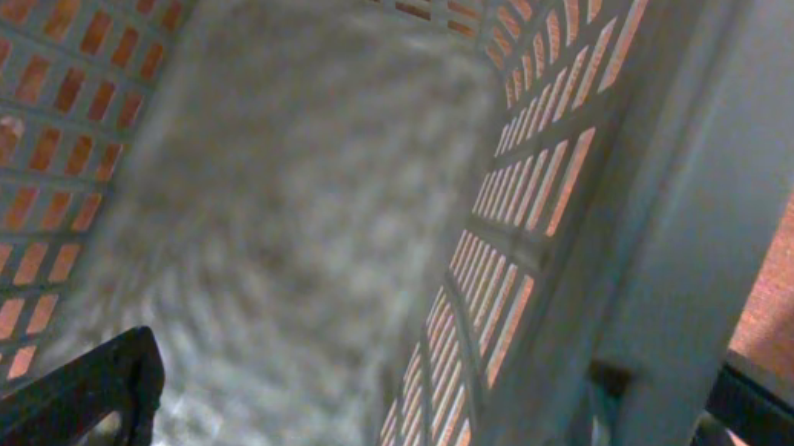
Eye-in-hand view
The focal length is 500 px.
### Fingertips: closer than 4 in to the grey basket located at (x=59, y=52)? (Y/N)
N

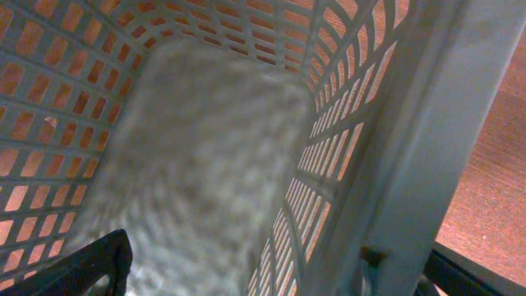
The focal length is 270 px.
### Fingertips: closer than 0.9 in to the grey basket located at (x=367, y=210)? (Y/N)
N

